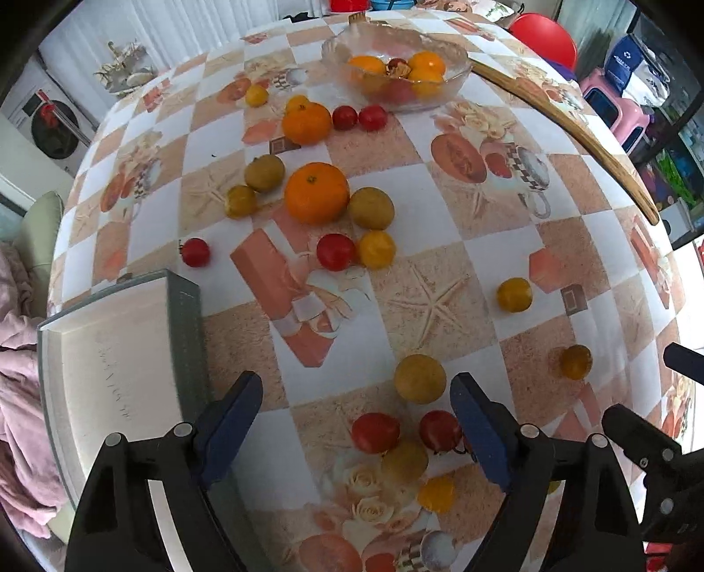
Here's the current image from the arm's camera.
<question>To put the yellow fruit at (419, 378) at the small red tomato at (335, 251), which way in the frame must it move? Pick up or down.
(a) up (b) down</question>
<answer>a</answer>
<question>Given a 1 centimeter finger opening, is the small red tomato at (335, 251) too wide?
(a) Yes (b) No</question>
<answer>a</answer>
